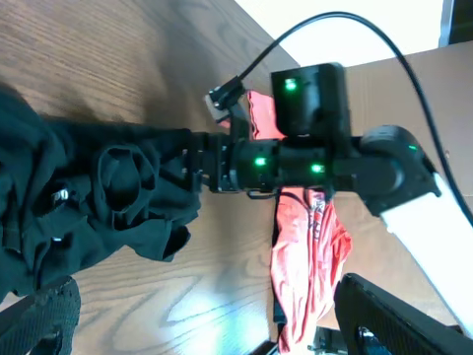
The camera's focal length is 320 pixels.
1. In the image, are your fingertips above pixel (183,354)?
yes
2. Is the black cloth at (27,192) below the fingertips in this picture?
no
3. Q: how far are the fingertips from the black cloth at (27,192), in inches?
roughly 8.9 in
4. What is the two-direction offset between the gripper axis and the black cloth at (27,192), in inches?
5.9 in to the left, 2.2 in down
